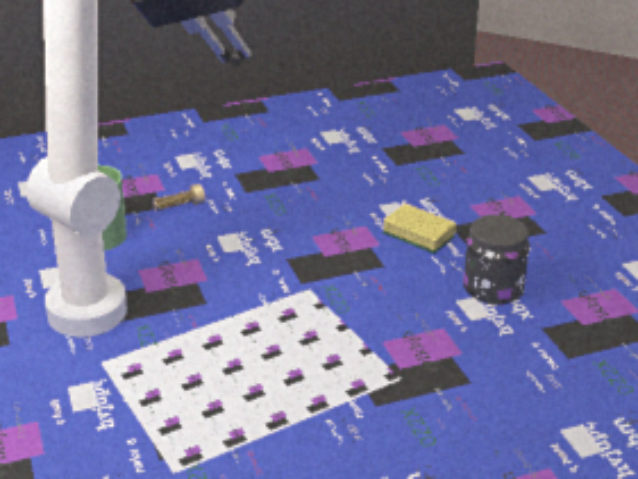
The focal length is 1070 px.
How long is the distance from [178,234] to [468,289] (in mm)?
428

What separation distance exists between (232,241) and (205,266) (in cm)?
7.1

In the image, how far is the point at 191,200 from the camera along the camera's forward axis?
1607 millimetres

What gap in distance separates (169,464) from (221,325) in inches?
9.61

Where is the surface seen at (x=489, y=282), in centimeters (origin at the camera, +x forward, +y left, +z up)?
(139.4, -21.9, -5.5)

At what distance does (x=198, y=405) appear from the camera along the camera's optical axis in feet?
4.11

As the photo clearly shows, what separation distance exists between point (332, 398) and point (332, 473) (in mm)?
117

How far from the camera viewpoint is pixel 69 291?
1339 millimetres

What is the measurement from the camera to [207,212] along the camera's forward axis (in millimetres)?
1604

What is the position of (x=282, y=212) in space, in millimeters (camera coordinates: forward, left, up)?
(1606, 55, 41)

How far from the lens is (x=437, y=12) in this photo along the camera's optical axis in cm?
212.3

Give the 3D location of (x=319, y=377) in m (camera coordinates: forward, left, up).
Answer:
(1.294, 0.000, -0.165)

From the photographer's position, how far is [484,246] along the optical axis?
137.4 cm

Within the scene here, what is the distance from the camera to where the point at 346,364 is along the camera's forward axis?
1315 millimetres

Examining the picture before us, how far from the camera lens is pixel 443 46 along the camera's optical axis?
2.17 meters

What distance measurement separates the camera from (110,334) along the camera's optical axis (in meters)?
1.36
